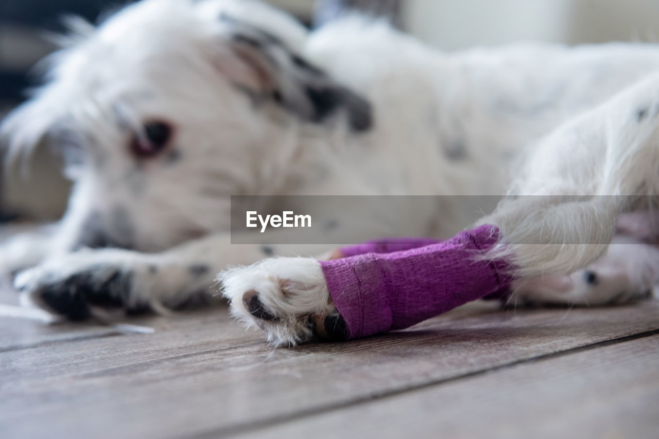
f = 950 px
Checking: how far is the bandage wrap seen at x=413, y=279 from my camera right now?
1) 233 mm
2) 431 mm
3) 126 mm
2
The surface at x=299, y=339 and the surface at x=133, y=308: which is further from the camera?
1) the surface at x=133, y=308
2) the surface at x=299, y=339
1
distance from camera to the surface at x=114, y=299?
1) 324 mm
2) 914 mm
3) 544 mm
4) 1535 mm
3
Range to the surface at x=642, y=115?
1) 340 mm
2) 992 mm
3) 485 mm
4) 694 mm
3
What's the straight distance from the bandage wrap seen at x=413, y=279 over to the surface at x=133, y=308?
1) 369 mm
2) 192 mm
2
